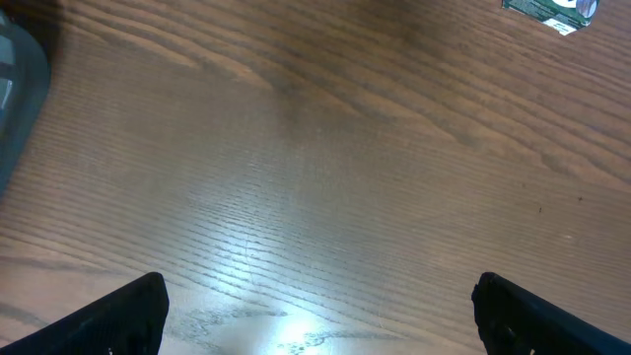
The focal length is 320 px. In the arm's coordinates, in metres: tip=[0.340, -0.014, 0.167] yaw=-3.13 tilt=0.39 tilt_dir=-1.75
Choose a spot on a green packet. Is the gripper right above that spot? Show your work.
Green packet: at (566, 15)
Going straight down, the gripper lands at: (299, 203)
Error right in the image: about 0.206 m
Error up in the image: about 0.153 m
Image right, in the arm's axes = (cos(yaw), sin(yaw)) = (cos(-3.13), sin(-3.13)) = (-1.000, -0.012)
Image up, in the arm's axes = (-sin(yaw), cos(yaw)) = (0.012, -1.000)
Move = error right * image right + error up * image up = 0.206 * (-1.000, -0.012) + 0.153 * (0.012, -1.000) = (-0.204, -0.155) m
Target = tip + move = (0.340, -0.014) + (-0.204, -0.155) = (0.136, -0.169) m
Length of the move = sqrt((-0.204)^2 + (-0.155)^2) = 0.256 m
Lined up (within 0.02 m)? 0.256 >= 0.02, so no
